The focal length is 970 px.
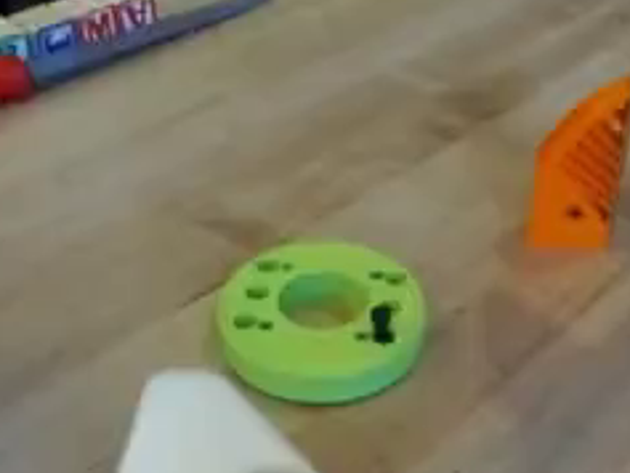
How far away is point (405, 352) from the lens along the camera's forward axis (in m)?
0.391

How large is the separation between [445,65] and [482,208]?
16.6 centimetres

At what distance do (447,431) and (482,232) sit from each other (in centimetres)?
13.8

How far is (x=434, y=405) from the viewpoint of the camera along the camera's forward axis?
38.8 cm

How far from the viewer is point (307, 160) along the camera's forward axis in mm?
541

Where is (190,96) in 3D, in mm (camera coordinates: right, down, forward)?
(-75, -85, 603)

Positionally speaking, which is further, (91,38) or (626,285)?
(91,38)

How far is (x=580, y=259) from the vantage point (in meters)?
0.465

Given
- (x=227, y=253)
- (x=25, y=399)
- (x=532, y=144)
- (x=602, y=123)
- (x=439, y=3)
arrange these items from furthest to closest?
(x=439, y=3), (x=532, y=144), (x=227, y=253), (x=602, y=123), (x=25, y=399)

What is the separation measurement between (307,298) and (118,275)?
0.094 meters

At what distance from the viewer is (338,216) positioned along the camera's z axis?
49.8 cm

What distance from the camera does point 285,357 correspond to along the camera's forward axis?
0.387 metres

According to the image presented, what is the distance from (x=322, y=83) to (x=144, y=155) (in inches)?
5.12

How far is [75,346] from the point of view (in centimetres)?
42.2

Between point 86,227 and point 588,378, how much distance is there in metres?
0.255

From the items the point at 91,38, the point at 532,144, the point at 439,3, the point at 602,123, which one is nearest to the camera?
the point at 602,123

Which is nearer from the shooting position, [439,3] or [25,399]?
[25,399]

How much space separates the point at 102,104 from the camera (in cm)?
59.4

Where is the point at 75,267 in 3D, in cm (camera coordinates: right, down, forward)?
(-11.1, 1.5, 46.7)

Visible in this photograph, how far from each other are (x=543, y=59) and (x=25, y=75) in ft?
1.076

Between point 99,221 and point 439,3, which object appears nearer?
point 99,221

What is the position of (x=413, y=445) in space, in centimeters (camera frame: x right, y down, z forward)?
(3.8, 8.1, 37.2)

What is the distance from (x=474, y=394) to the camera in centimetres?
39.3
